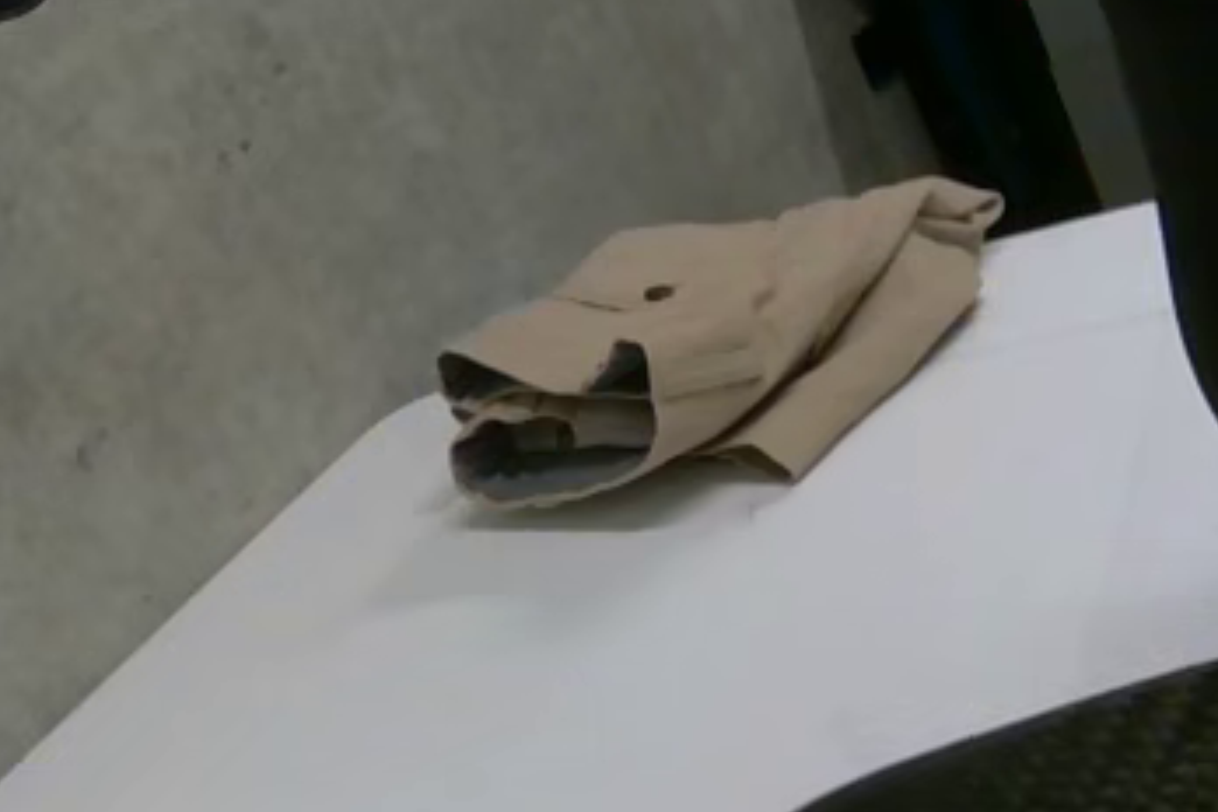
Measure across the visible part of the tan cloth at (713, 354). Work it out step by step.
True size ~ 25.0 cm
Edges: (448, 401), (968, 309)
Size in the image = sqrt((968 - 448)**2 + (401 - 309)**2) = 528 px
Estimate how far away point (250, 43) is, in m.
0.95
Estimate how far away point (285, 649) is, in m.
0.67
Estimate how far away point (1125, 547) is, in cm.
43.2
